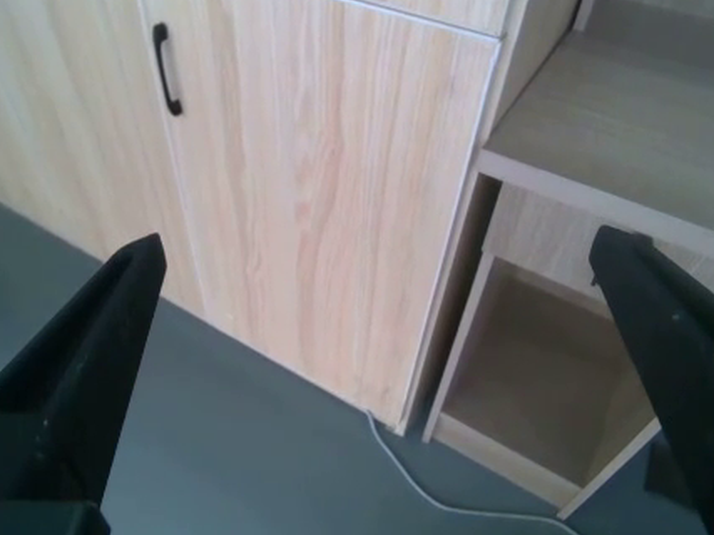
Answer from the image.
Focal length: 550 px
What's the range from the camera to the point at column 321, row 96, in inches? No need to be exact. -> roughly 23 in
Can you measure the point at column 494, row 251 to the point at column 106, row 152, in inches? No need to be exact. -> roughly 25 in
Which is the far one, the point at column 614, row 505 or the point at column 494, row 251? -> the point at column 614, row 505
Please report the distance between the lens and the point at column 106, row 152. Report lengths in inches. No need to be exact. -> roughly 34 in
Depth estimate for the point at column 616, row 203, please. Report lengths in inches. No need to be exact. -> roughly 20 in
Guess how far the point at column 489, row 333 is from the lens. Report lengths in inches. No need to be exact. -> roughly 41 in
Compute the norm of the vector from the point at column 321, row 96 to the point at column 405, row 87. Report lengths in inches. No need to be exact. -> roughly 4 in
